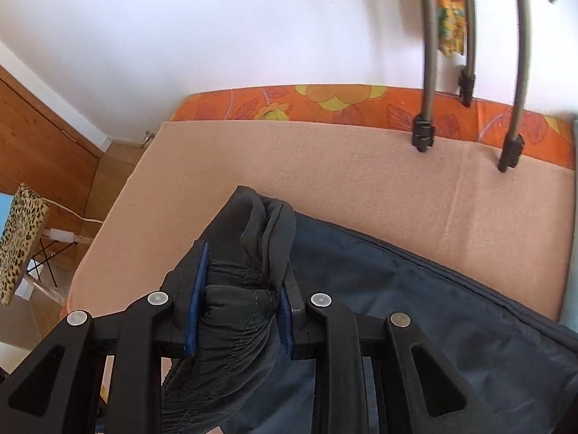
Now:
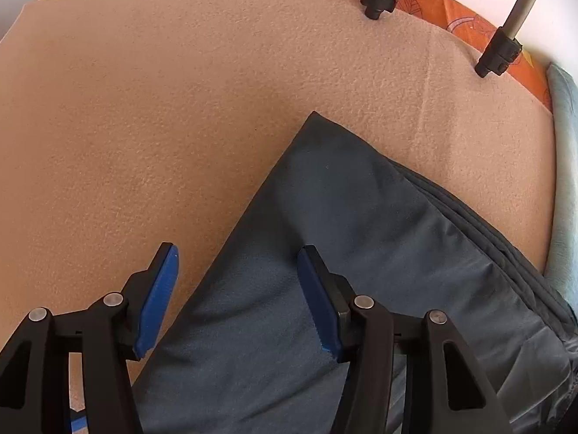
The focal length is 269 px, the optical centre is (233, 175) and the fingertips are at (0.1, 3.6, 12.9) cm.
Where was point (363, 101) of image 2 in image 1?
[412, 218]
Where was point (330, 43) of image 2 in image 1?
[393, 180]
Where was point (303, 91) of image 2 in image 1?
[375, 218]
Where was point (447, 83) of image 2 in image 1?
[471, 191]
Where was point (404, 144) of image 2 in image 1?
[435, 243]
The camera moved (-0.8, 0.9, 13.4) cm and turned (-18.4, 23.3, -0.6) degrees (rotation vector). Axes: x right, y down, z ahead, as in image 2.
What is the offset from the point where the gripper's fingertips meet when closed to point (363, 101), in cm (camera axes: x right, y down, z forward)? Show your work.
Same point in image 1: (412, 218)
Lens distortion: too large to triangulate
Estimated depth ≈ 15.6 cm
Right of the camera ≈ 8.5 cm
Down from the camera ≈ -4.8 cm
From the fingertips = (right, down, depth) − fingertips = (8.5, -4.8, 15.6) − (0.1, 3.6, 12.9) = (8.4, -8.4, 2.7) cm
Between the fingers? no
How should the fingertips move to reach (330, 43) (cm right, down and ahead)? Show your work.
Same point in image 1: (393, 180)
Lens distortion: too large to triangulate
Estimated depth ≈ 16.9 cm
Right of the camera ≈ 7.0 cm
Down from the camera ≈ -9.5 cm
From the fingertips = (right, down, depth) − fingertips = (7.0, -9.5, 16.9) − (0.1, 3.6, 12.9) = (6.9, -13.1, 4.0) cm
Between the fingers? no
